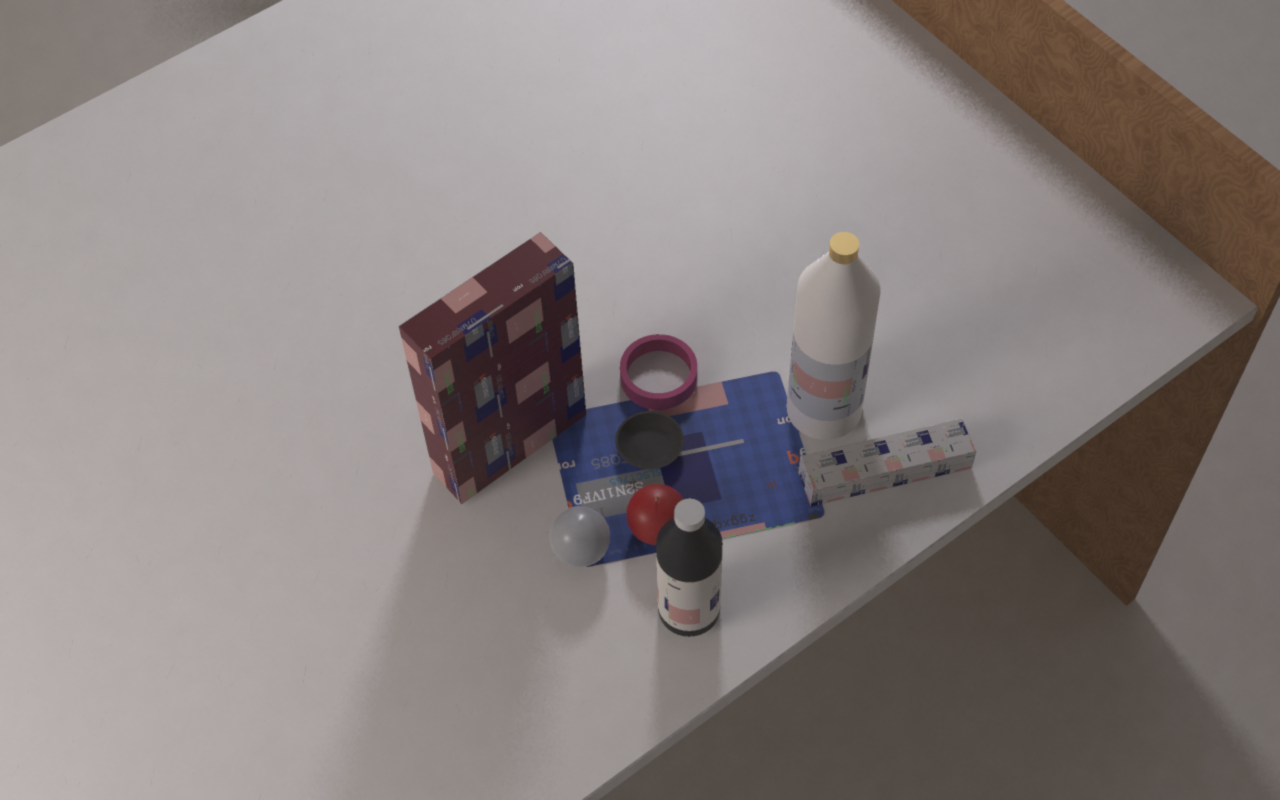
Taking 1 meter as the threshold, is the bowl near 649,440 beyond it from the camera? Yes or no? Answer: yes
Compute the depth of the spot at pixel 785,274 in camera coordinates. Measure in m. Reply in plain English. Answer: I'd estimate 2.17 meters.
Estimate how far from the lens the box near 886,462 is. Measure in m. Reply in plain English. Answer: That's 1.98 meters.
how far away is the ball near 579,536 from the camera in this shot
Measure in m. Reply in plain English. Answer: Looks like 1.90 meters.
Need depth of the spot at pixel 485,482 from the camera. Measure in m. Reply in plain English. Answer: Around 2.00 meters.
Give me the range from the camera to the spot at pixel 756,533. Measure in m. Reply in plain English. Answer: Roughly 1.97 meters.
